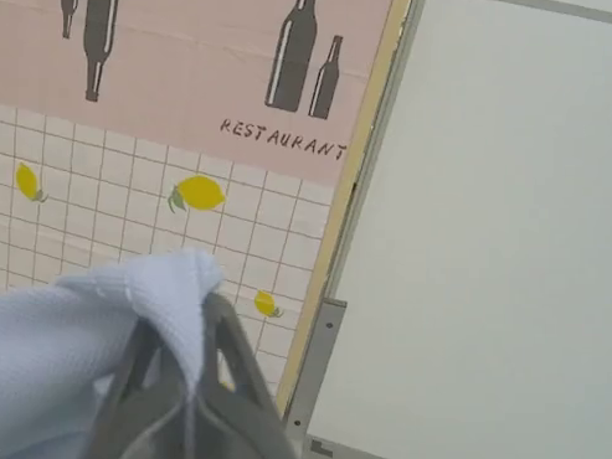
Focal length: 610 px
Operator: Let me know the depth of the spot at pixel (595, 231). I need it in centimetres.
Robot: The spot at pixel (595, 231) sits about 103.5 cm away.
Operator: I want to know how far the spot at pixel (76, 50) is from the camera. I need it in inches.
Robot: Around 32.8 in.
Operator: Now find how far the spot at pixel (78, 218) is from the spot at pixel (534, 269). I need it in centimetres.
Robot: Best guess: 72.2 cm.
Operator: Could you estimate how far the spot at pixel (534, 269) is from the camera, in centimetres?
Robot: That's 106.4 cm.
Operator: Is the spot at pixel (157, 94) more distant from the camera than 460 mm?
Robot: yes
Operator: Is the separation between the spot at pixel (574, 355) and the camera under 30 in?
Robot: no
